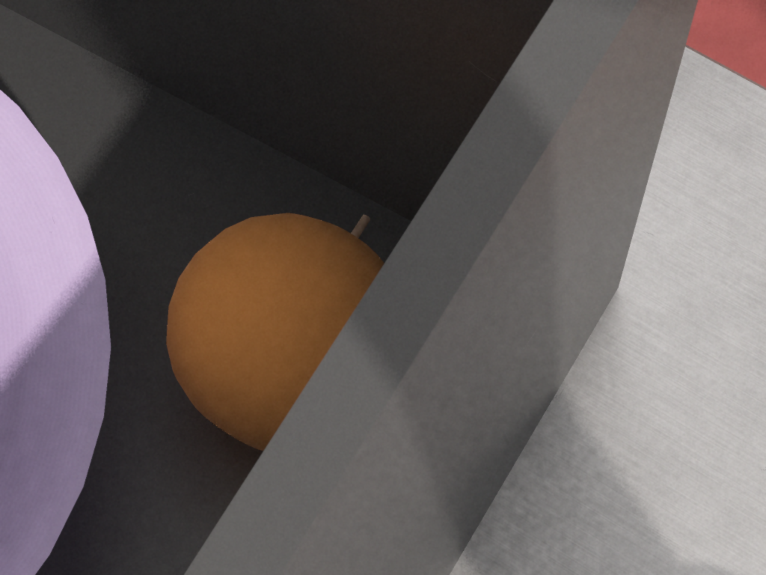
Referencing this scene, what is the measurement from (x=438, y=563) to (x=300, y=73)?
0.459ft

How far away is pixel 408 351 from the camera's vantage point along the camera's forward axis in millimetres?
340

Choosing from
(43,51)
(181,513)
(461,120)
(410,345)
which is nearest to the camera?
(410,345)

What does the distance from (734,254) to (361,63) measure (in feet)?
0.454

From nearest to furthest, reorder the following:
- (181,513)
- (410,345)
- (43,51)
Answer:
(410,345), (181,513), (43,51)

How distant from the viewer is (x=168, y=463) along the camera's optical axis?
1.837 ft

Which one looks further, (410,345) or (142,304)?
(142,304)

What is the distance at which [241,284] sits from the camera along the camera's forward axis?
0.511m

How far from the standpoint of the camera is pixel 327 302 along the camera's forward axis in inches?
20.06

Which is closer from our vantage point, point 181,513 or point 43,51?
point 181,513

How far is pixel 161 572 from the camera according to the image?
0.547m

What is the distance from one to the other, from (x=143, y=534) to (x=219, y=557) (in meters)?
0.231

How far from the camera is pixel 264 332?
507 mm

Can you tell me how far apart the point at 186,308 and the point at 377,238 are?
0.285ft

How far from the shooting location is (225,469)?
55.9 cm

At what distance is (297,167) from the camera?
59.8cm

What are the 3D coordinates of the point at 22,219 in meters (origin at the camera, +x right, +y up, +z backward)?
(-0.095, 0.018, -0.521)

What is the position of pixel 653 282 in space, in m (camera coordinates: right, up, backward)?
(0.080, 0.001, -0.586)

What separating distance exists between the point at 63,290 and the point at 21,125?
4.8cm

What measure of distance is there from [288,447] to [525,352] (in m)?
0.143

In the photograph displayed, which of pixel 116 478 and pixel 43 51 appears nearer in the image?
pixel 116 478

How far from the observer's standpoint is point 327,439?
1.094 feet

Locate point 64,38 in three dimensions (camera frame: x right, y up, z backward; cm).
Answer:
(-9.9, 7.7, -61.6)
